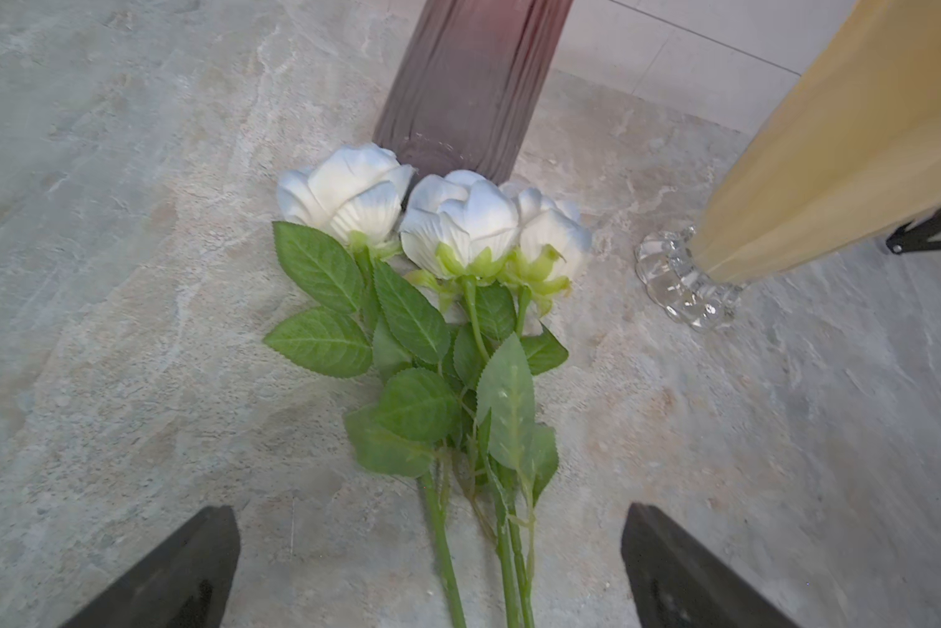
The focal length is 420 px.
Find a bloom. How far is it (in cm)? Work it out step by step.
Location: (343, 197)
Edges: (301, 171), (399, 210)
Apparent span = √((399 - 301)² + (210 - 171)²) = 105 px
Actual span ≈ 5.6 cm
Distance = focal length · actual span / apparent span = 420 · 5.6 / 105 = 22.4 cm
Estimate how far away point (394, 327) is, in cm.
20.8
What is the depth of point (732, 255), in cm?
28.4
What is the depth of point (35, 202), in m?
0.224
